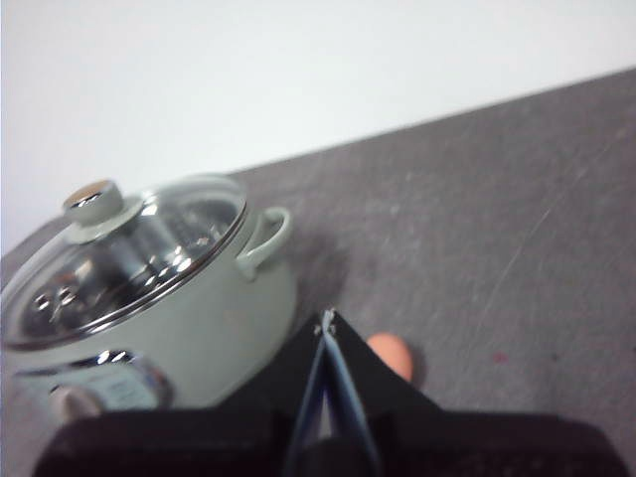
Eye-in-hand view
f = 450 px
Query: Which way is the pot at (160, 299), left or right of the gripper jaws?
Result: left
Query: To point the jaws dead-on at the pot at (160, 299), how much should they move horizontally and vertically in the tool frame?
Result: left 4.5 in, then down 3.2 in
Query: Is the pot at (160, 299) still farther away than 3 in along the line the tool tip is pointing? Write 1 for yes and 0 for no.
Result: 1
